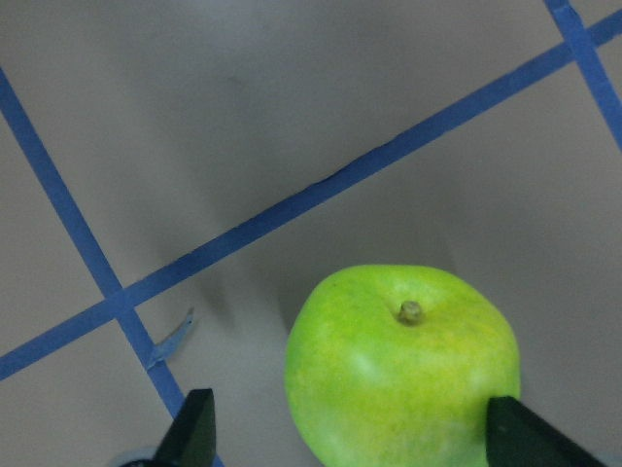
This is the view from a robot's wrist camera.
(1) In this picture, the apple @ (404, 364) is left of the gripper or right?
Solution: Right.
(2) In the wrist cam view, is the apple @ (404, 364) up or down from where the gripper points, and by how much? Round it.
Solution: Up 2 centimeters.
